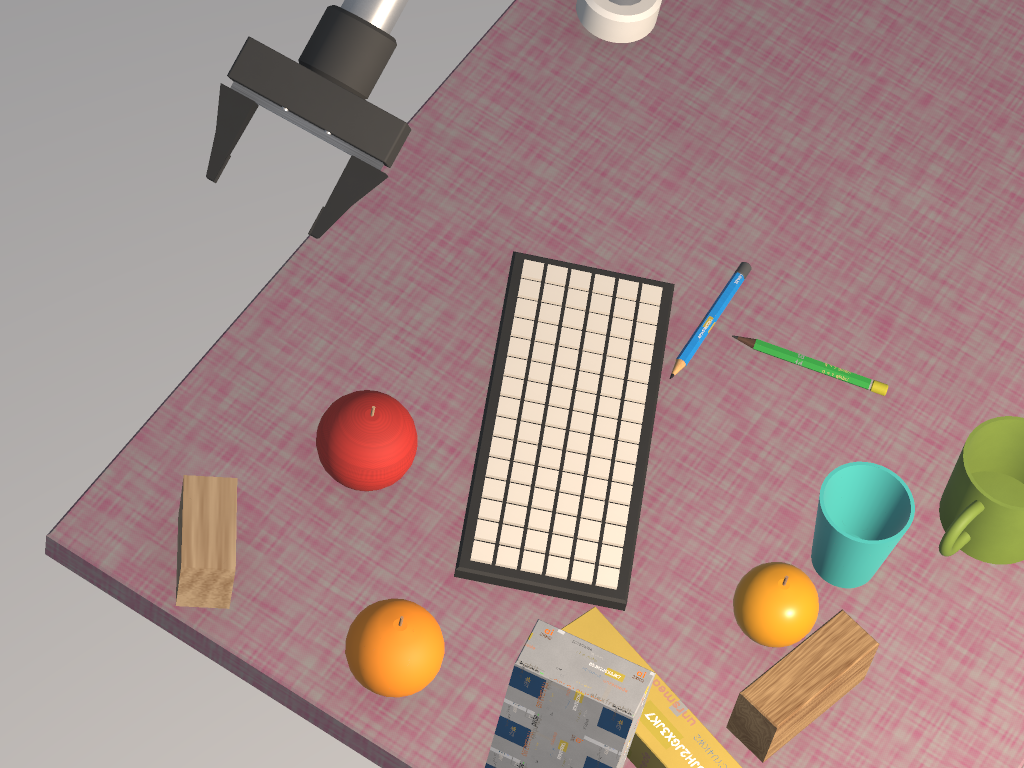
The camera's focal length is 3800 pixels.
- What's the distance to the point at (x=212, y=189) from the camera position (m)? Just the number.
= 3.79
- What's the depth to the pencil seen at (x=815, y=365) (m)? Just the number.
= 2.98
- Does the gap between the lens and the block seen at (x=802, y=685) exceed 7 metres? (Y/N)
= N
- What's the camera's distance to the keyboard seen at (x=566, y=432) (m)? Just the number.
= 2.90
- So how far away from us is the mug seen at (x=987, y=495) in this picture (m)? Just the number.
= 2.85
